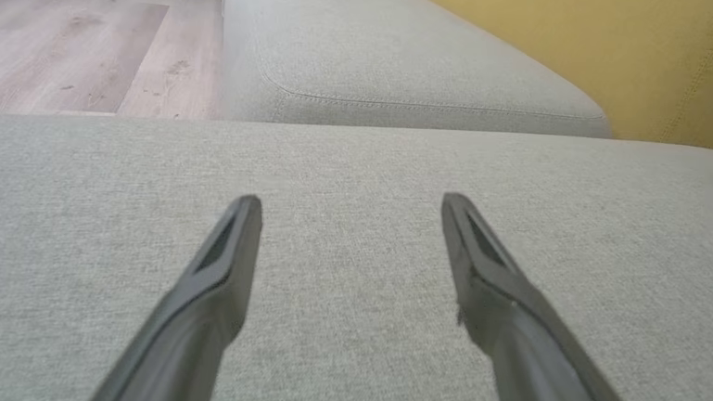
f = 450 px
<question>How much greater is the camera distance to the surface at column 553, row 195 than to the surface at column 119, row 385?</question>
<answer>9.6 inches</answer>
